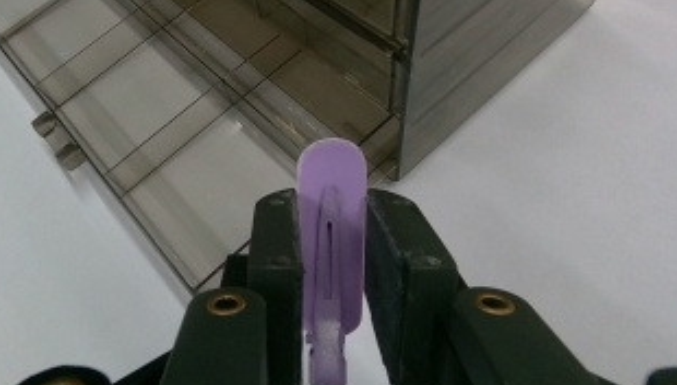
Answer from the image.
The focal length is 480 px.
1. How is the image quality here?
The picture is a little soft and grainy, but the main things are easy to make out.
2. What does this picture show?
A dark gripper holds a purple clip-like object in front of a see-through, smoky drawer unit with an open drawer, on a white surface.
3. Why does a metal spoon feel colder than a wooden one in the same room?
Metal conducts heat away from your hand faster than wood does.
4. Along the viewing direction, how far away is the small purple clip at 330,243? Report lengths in inches.
3.7
